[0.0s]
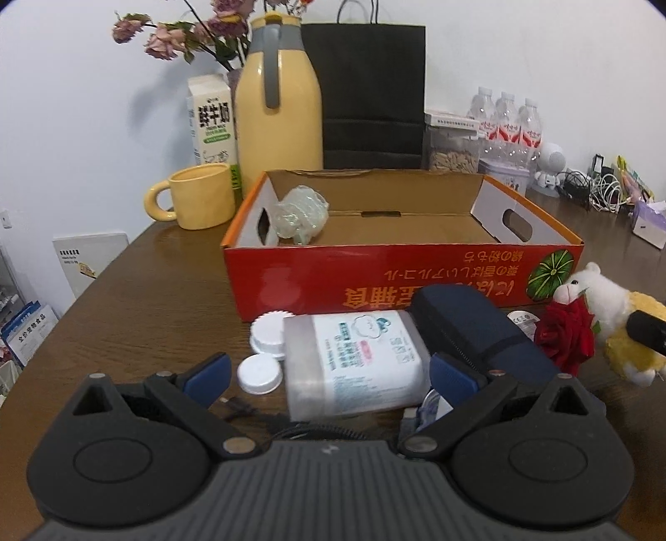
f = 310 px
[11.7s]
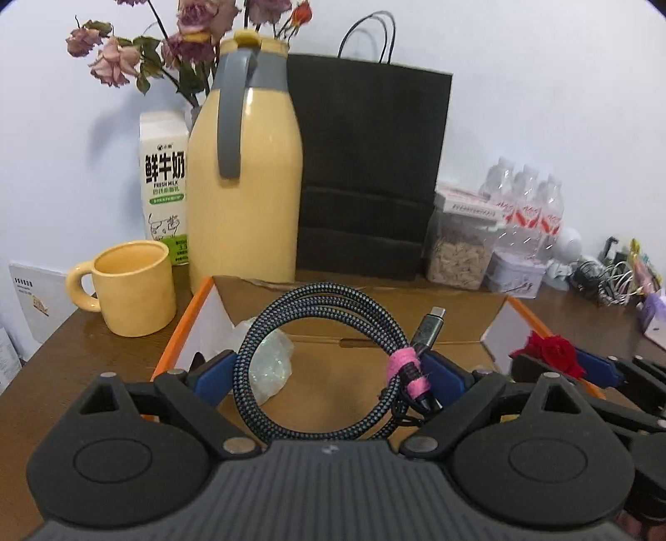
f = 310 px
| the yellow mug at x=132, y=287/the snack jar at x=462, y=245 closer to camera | the yellow mug |
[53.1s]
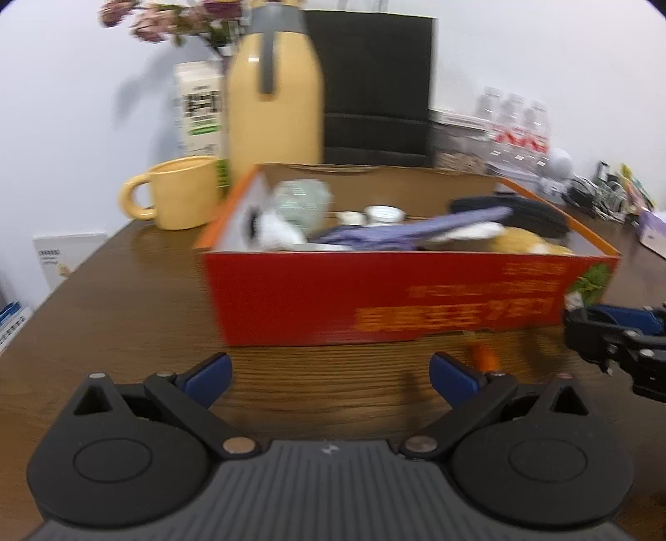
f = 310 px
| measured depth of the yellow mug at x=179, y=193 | 33 cm |
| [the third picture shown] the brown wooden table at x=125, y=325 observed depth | 20 cm |
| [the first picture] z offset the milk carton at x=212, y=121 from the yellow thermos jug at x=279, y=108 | 9 cm |
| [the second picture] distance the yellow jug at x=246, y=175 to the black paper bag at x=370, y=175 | 20 cm |
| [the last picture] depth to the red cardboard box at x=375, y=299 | 18 cm |
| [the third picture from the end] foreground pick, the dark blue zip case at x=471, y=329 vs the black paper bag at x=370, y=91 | the dark blue zip case |
